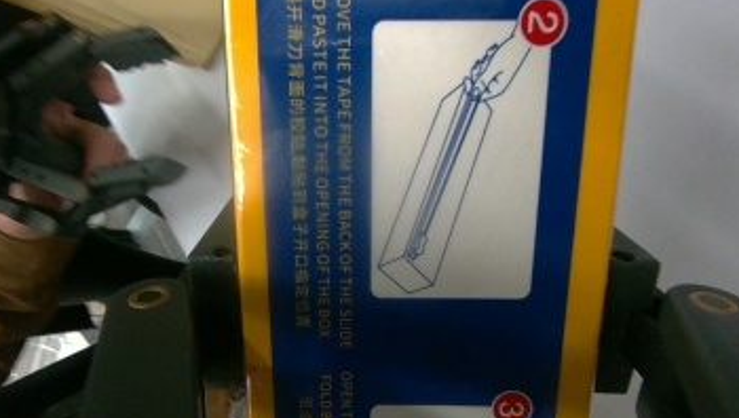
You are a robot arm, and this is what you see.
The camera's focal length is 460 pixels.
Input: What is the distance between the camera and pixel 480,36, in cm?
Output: 6.2 centimeters
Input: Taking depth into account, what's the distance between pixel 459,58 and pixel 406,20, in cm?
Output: 0.9 centimeters
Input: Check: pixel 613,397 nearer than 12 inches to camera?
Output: Yes
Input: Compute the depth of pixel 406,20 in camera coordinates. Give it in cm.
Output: 6.2 centimeters
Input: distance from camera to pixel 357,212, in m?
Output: 0.068 meters
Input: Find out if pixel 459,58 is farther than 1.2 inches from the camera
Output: Yes
